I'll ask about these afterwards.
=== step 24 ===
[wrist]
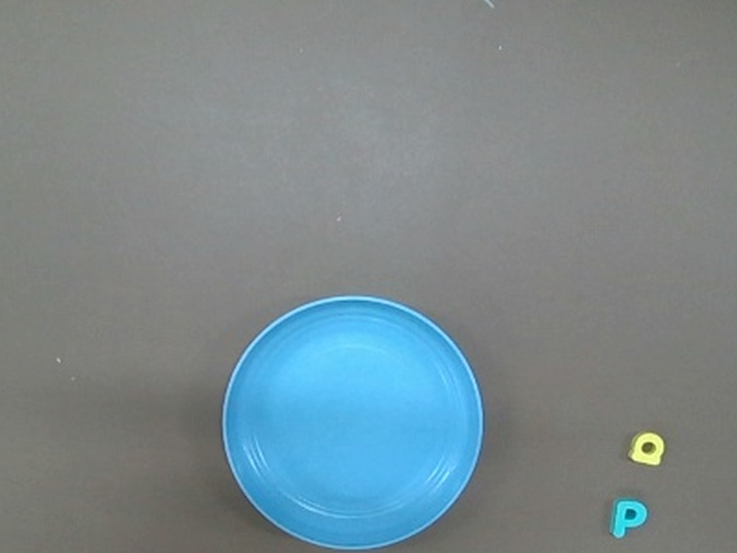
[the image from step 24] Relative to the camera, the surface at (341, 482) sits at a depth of 555 mm.
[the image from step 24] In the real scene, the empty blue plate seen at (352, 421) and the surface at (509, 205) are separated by 207 mm, point to point.
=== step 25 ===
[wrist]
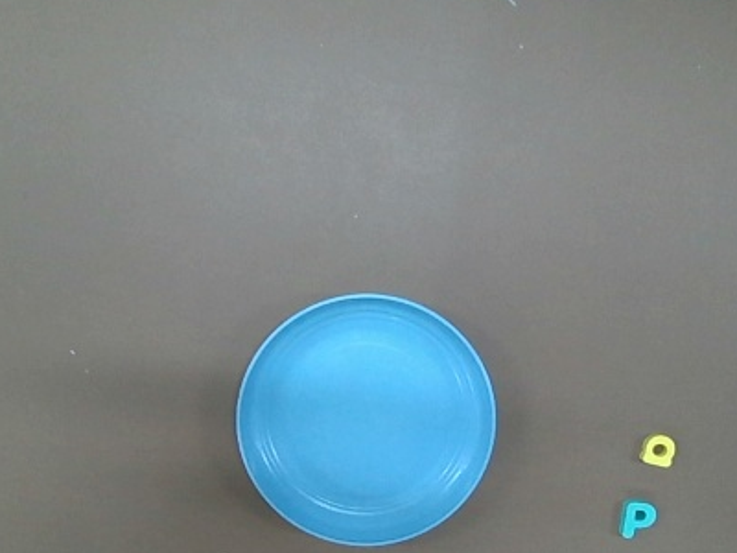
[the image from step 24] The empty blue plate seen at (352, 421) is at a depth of 555 mm.
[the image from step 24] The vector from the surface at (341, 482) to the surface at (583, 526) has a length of 201 mm.
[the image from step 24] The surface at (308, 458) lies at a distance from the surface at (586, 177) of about 307 mm.
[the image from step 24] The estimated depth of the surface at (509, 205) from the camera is 562 mm.
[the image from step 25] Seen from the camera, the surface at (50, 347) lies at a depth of 546 mm.
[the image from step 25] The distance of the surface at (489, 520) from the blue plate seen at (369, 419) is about 131 mm.
